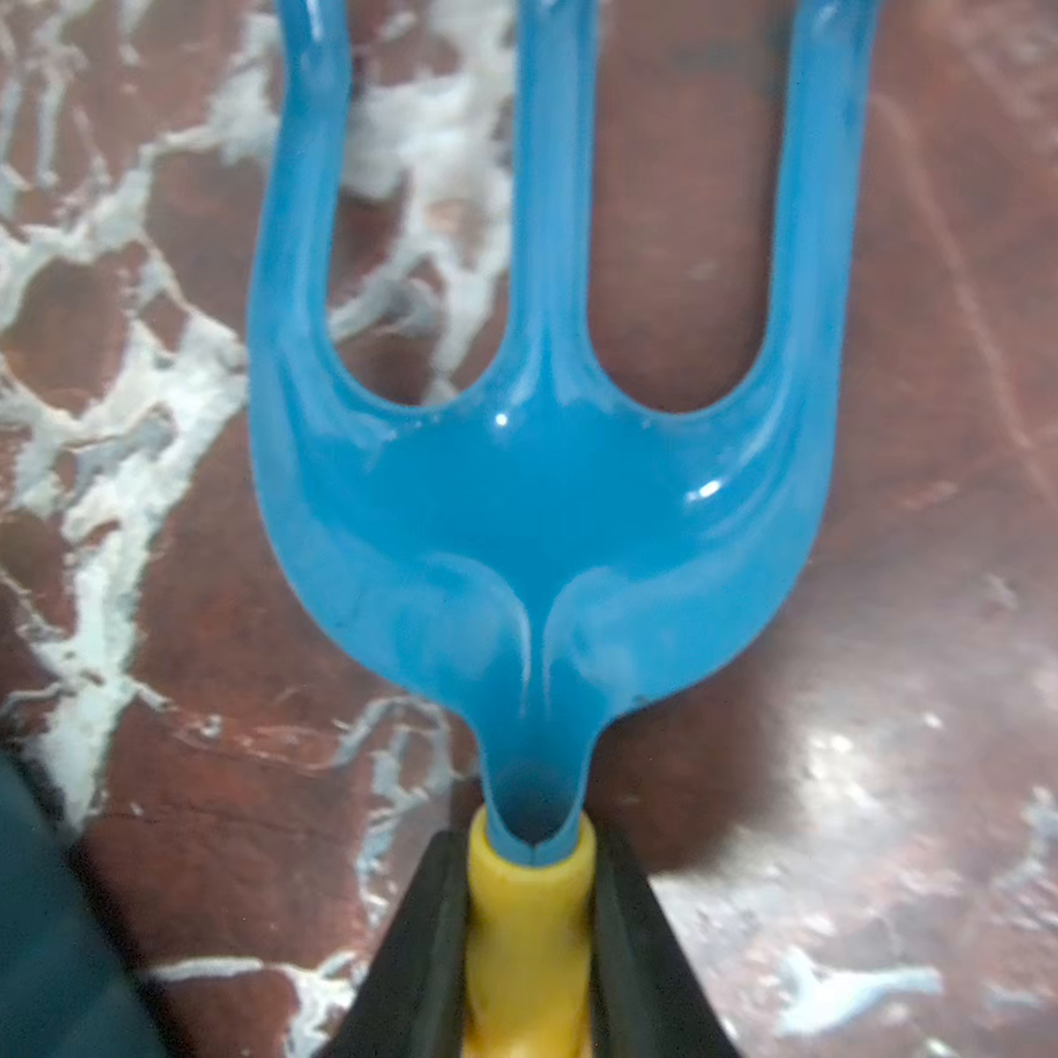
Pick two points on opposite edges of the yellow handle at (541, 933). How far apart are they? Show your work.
Actual size: about 1.6 cm
Edge pixels: (468, 932), (590, 935)
Size in pixels = sqrt((590 - 468)^2 + (935 - 932)^2) = 122 px
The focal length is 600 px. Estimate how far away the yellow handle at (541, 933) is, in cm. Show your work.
Distance = focal length * actual size / size in pixels = 600 * 1.6 / 122 = 7.9 cm
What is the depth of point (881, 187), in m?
0.072
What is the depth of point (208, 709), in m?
0.106
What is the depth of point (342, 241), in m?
0.085
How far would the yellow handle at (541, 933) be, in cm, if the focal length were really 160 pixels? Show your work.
Distance = focal length * actual size / size in pixels = 160 * 1.6 / 122 = 2.1 cm
